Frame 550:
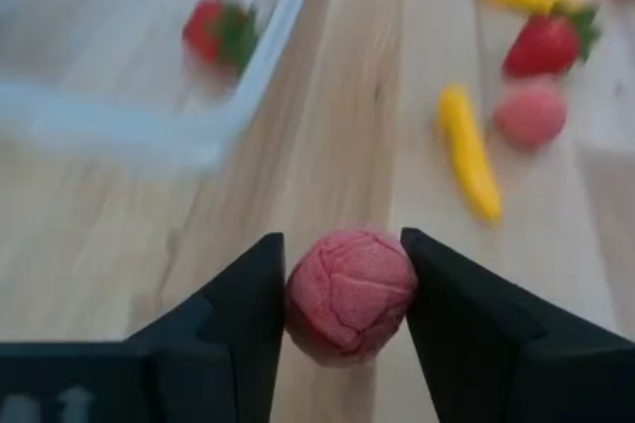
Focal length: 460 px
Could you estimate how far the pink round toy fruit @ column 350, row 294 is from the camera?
approx. 84 mm
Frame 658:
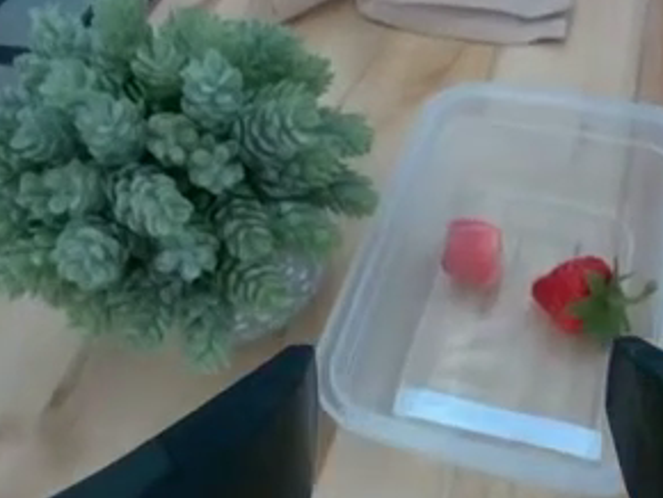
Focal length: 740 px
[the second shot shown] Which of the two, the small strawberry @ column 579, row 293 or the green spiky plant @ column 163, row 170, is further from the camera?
the small strawberry
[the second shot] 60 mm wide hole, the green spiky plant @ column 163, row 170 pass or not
nope
